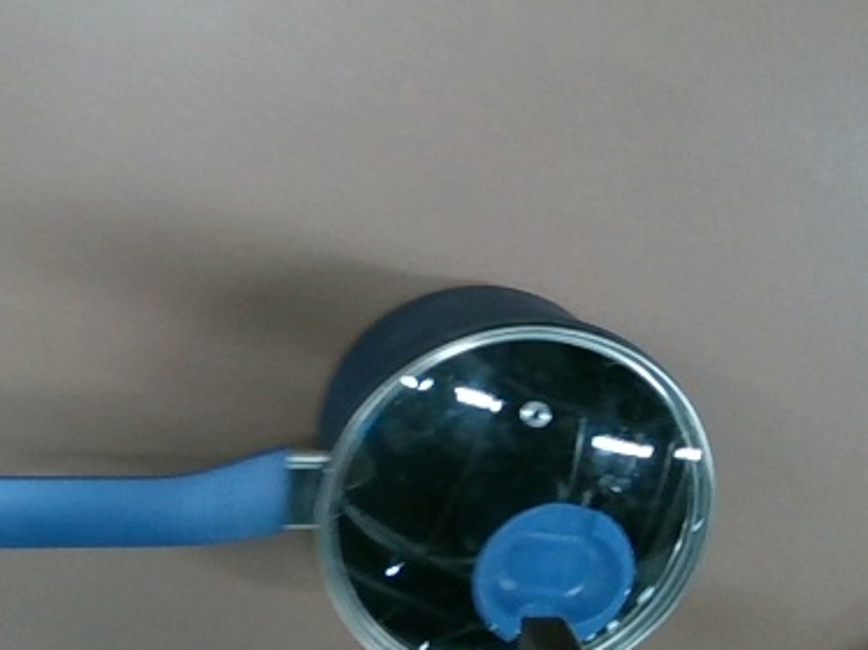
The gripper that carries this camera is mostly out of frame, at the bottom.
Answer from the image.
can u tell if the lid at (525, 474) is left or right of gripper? It's right for the lid at (525, 474).
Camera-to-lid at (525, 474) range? Roughly 14.4 inches.
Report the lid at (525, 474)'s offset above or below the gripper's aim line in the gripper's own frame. Shift 1.1 inches down.
